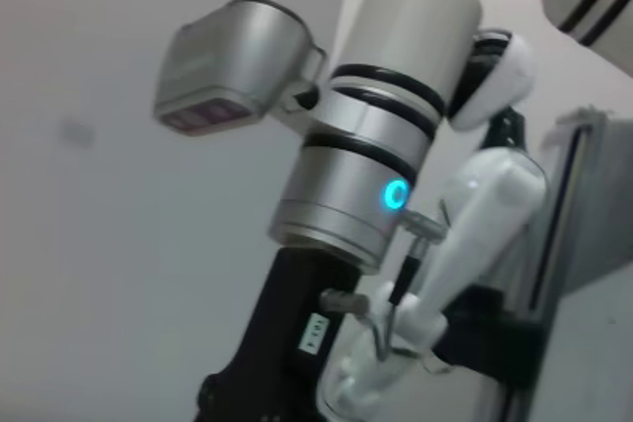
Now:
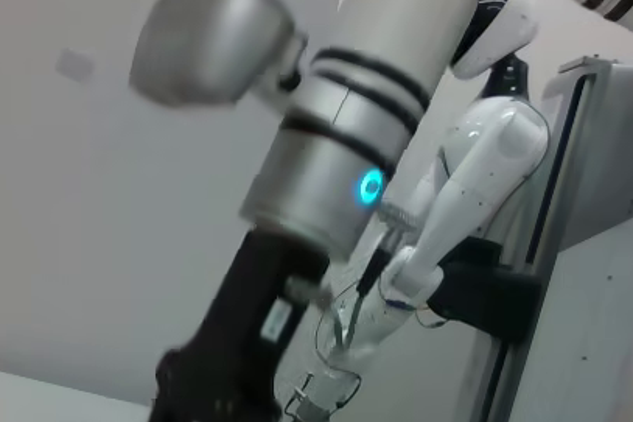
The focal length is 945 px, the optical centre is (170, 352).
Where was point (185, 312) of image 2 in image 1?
[185, 364]
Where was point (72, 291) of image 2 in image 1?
[75, 346]
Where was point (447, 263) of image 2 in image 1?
[450, 312]
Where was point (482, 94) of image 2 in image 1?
[480, 146]
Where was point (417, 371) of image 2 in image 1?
[426, 418]
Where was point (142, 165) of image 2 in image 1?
[141, 224]
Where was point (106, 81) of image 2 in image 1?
[105, 145]
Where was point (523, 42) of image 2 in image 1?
[519, 96]
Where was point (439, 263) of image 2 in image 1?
[442, 312]
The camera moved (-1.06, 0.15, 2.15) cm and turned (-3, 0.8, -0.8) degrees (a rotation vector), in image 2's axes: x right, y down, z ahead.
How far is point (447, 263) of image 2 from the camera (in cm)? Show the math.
Match in image 1: (450, 312)
Lens distortion: small
Corrected for the turn = (450, 312) rotated by (3, -0.8, 0.8) degrees = (438, 266)
Parallax in x = 438 - 447 = -9 px, too small to triangulate
Depth ≈ 190.8 cm
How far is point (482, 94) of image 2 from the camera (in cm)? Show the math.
Match in image 1: (480, 146)
Lens distortion: small
Corrected for the turn = (480, 146) rotated by (3, -0.8, 0.8) degrees = (473, 99)
Parallax in x = 473 - 482 = -9 px, too small to triangulate
Depth ≈ 199.0 cm
